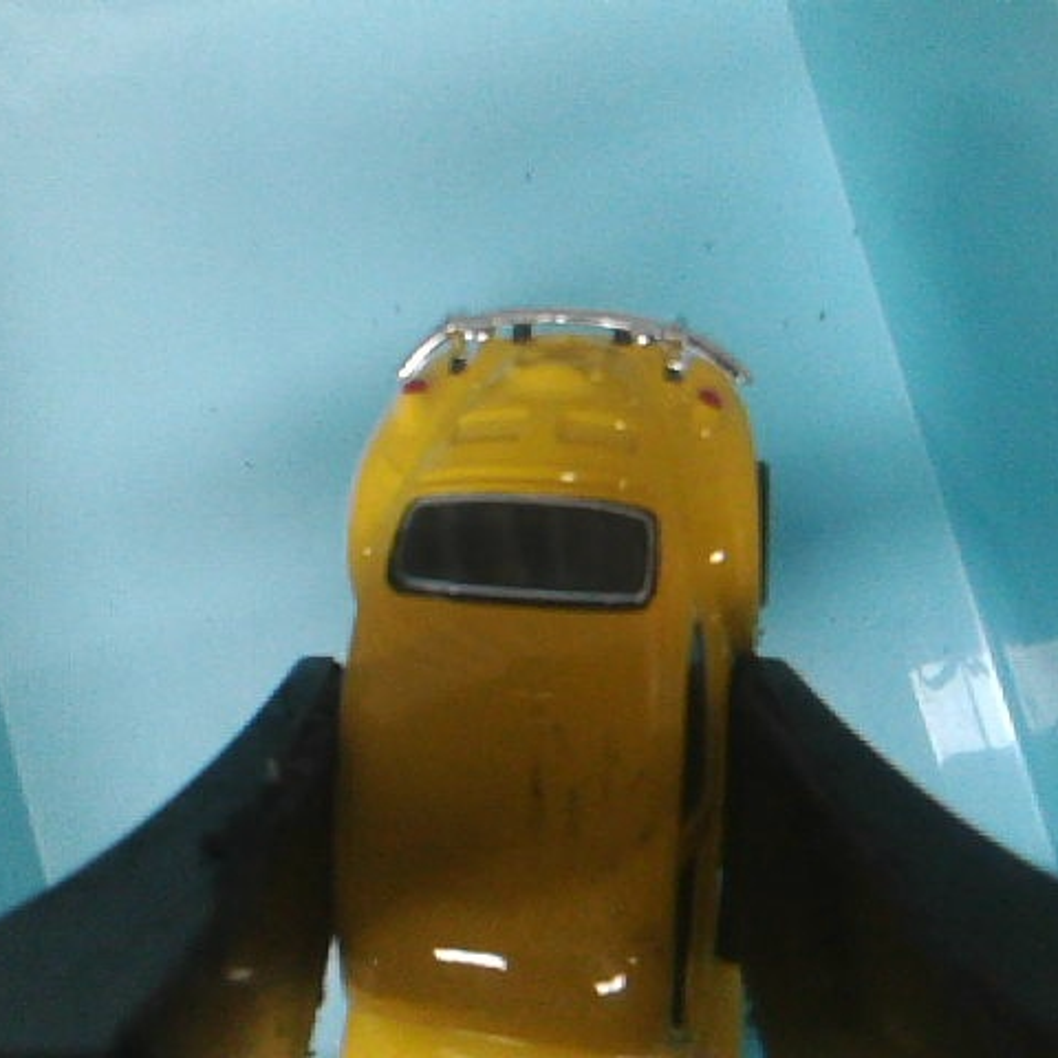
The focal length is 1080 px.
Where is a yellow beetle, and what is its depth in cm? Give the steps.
Pixel: (554, 552)
Edge pixels: (347, 678), (725, 696)
Apparent size = √((725 - 347)² + (696 - 678)²) = 378 px
Real size ≈ 3.7 cm
Depth = focal length × real size / apparent size = 1080 × 3.7 / 378 = 10.6 cm
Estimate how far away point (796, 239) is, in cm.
23.9
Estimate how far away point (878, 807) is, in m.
0.08
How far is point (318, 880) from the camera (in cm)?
9.1
